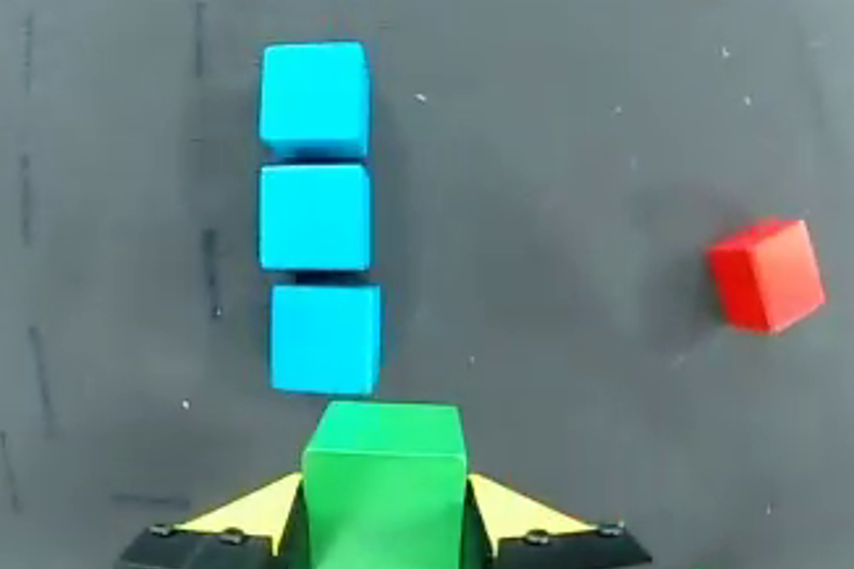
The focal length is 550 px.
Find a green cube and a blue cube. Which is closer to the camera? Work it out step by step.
Green cube: pixel (386, 465), depth: about 9.7 cm
Blue cube: pixel (315, 85), depth: about 15.5 cm
Depths: 9.7 < 15.5
Answer: green cube
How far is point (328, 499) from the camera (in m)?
0.098
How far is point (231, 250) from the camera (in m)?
0.187
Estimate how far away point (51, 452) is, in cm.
19.2
